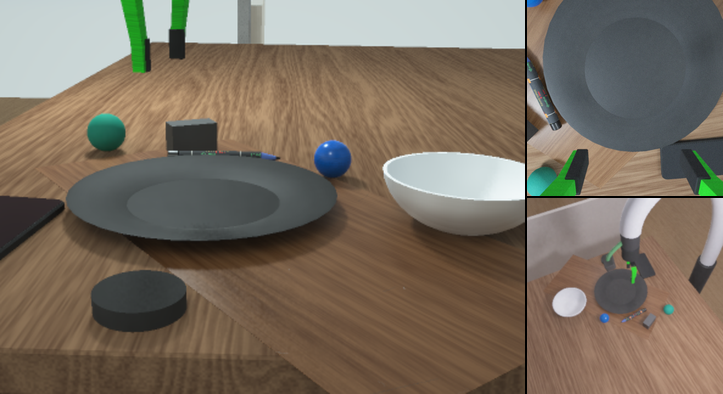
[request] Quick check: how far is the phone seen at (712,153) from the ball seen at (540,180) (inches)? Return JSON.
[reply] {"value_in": 10}
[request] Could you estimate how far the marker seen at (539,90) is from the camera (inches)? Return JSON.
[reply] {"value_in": 8}
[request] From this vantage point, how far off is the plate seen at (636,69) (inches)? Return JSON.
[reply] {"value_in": 8}
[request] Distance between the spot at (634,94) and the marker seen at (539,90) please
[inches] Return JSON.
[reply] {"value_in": 5}
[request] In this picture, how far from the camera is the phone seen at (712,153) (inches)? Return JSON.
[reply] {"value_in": 10}
